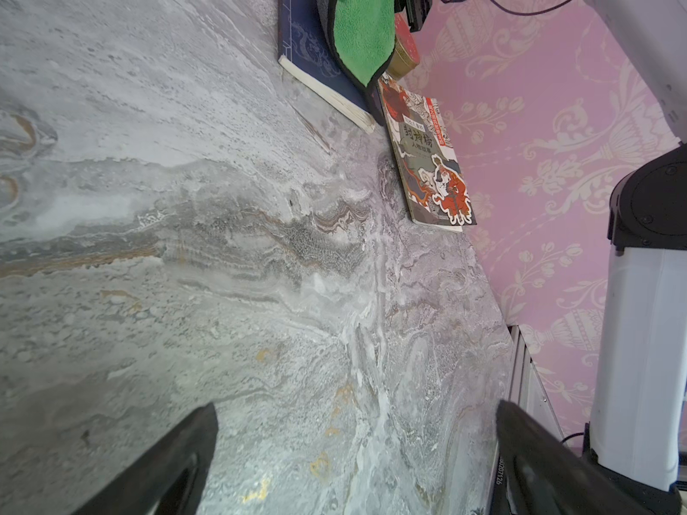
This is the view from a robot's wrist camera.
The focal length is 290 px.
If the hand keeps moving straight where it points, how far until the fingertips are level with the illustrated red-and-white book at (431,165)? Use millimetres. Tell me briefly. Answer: 403 mm from the fingertips.
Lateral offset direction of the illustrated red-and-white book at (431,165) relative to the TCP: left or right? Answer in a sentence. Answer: Pretty sure it's right.
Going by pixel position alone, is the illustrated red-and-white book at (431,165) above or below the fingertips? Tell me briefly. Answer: In the 2D image, the illustrated red-and-white book at (431,165) is above the fingertips.
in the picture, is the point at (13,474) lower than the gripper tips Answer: Yes.
